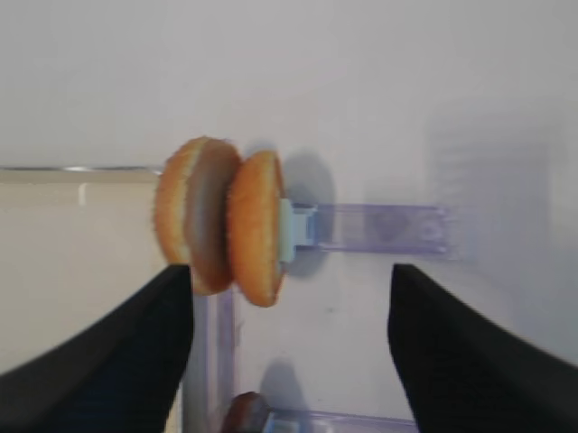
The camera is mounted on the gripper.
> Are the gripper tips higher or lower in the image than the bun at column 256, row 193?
Lower.
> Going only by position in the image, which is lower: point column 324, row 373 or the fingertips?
Point column 324, row 373.
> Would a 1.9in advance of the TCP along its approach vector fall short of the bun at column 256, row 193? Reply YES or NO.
YES.
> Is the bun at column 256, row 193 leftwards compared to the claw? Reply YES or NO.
YES.
